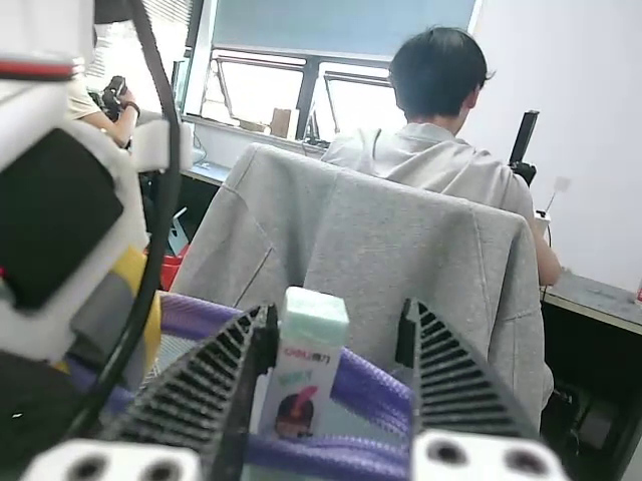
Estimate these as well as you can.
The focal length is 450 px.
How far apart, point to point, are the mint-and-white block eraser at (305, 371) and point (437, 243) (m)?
0.494 m.
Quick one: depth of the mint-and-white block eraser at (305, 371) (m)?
0.128 m.
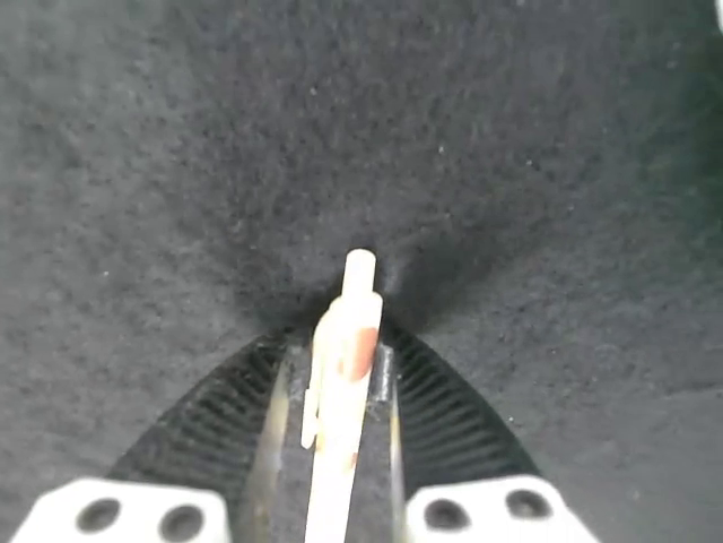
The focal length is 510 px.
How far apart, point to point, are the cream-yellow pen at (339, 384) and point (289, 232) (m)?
0.039 m.
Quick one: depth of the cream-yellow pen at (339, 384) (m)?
0.121 m.
